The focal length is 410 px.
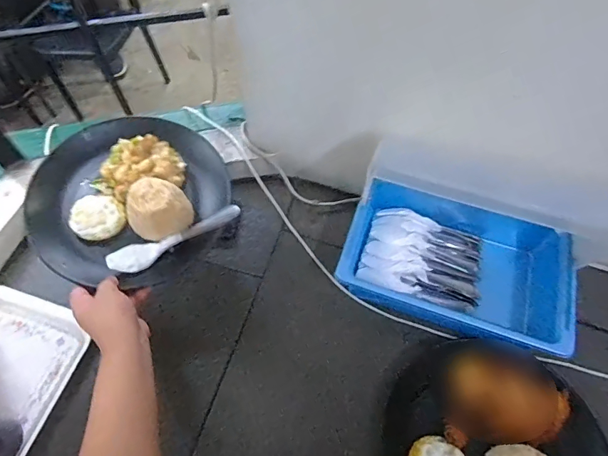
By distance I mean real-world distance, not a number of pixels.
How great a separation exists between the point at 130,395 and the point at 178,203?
9.58 inches

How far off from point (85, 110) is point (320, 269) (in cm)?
202.2

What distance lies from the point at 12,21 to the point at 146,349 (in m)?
2.448

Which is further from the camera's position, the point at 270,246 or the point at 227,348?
the point at 270,246

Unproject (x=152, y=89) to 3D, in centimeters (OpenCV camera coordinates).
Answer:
(-87.7, -80.2, 234.4)

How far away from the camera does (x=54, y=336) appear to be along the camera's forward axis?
1.938 feet

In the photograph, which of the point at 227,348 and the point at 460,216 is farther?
the point at 460,216

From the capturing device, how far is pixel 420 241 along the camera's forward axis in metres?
0.642

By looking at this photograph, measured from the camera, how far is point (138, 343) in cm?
45.8

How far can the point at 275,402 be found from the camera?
57.2 cm

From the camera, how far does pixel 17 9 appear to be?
81.39 inches

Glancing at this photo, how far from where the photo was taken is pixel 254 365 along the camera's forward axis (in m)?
0.588

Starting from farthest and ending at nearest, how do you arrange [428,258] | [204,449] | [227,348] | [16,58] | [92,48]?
1. [16,58]
2. [92,48]
3. [428,258]
4. [227,348]
5. [204,449]

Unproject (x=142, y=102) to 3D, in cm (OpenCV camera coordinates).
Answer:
(-94.0, -72.5, 234.6)

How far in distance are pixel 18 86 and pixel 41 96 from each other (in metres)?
0.115

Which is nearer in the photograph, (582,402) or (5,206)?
(582,402)

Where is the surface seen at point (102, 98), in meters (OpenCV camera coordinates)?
(-1.089, -0.697, 2.174)

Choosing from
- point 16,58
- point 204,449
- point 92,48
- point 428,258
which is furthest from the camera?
point 16,58

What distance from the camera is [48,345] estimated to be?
1.914 ft

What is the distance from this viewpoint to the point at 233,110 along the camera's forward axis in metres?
0.803

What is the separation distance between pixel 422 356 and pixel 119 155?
1.727ft

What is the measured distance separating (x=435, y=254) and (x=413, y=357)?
0.170 meters

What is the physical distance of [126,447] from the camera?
402 millimetres
